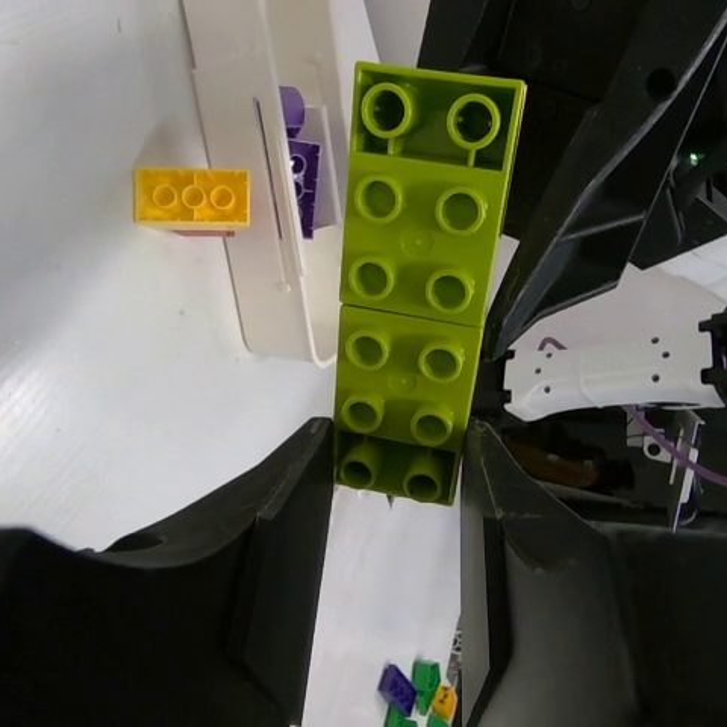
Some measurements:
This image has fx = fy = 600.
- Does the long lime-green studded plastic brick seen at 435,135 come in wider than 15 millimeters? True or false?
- True
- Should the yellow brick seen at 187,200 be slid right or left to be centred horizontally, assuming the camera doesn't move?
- Right
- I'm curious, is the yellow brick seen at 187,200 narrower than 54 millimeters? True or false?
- True
